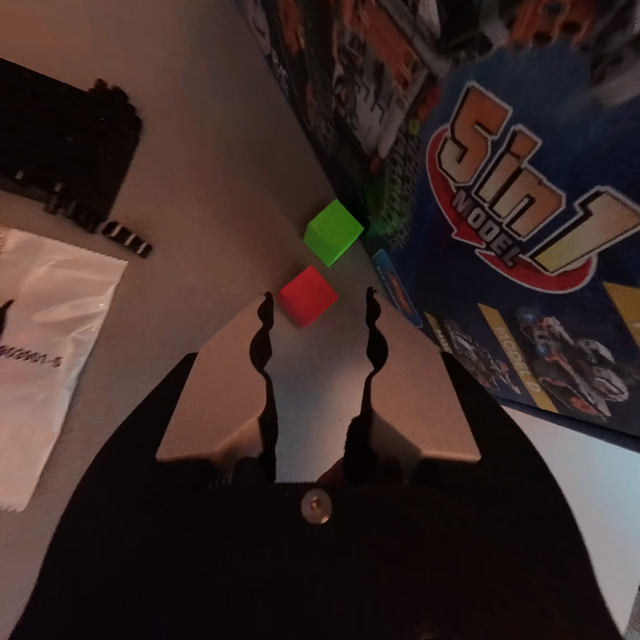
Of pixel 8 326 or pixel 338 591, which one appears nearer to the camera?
pixel 338 591

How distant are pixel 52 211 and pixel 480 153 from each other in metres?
0.187

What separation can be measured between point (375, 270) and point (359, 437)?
0.364 ft

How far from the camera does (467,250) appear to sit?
0.098 metres

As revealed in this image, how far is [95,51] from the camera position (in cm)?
16.2

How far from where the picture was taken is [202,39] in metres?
0.177

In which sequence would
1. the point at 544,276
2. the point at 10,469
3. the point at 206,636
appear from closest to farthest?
the point at 206,636, the point at 544,276, the point at 10,469

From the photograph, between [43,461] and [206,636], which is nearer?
[206,636]

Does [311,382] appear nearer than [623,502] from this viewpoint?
Yes

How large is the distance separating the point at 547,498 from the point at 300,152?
208mm

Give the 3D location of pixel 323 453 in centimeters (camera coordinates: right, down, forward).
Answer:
(0.2, 8.3, 16.8)

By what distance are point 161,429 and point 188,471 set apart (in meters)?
0.015

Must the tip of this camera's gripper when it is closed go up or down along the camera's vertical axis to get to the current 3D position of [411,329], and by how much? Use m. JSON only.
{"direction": "down", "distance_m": 0.018}

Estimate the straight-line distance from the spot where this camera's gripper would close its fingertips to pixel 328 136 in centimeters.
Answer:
9.0

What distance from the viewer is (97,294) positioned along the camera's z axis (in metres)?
0.148

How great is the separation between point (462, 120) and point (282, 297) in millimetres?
107

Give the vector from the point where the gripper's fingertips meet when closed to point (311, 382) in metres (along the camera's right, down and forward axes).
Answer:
(-0.006, 0.054, 0.018)

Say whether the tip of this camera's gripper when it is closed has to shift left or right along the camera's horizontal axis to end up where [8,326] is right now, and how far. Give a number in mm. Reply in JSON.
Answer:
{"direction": "left", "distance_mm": 158}

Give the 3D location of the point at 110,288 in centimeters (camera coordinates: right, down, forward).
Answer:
(-11.7, -1.7, 15.0)

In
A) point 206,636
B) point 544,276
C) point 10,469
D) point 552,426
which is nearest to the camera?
point 206,636

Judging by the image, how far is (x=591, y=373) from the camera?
0.079m

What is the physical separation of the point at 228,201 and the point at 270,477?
172mm

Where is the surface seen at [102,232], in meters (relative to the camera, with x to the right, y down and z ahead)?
(-0.120, -0.048, 0.148)

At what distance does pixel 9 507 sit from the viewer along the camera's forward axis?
0.411 ft

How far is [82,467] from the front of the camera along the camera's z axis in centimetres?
14.1

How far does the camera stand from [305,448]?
166 millimetres

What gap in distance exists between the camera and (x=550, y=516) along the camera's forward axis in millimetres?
52
